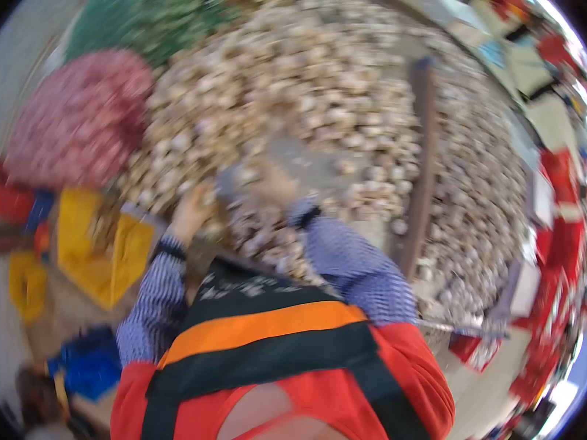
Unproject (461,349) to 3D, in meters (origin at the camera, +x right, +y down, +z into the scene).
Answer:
(1.642, 1.258, 1.462)

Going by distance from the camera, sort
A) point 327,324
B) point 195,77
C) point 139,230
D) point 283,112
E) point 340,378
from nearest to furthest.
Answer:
point 340,378 < point 327,324 < point 195,77 < point 283,112 < point 139,230

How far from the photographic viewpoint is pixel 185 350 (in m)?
0.203

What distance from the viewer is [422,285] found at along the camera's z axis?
2.122ft

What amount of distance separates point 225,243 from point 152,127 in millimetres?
365

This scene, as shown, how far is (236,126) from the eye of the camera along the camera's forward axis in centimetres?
54.1

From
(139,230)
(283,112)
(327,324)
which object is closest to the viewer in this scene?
(327,324)

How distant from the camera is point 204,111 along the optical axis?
46.9 cm

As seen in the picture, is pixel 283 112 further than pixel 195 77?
Yes

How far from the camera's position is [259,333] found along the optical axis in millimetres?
222

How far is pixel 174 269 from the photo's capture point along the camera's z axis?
0.390 meters

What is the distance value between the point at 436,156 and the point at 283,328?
67.7 cm

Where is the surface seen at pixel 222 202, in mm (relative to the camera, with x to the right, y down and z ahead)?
(-181, -46, 561)

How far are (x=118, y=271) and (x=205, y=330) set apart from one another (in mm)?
841

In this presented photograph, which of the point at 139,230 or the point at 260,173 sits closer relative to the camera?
the point at 260,173

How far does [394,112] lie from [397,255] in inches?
17.23

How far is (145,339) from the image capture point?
25.1cm

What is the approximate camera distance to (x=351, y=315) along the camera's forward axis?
24.9 cm

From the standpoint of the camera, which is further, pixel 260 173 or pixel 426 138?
pixel 426 138

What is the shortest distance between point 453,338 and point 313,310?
91.48 inches

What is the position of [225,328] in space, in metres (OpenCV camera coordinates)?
(-0.076, 0.123, 0.226)

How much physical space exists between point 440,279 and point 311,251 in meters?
0.578

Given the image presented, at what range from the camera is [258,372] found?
18.4 cm
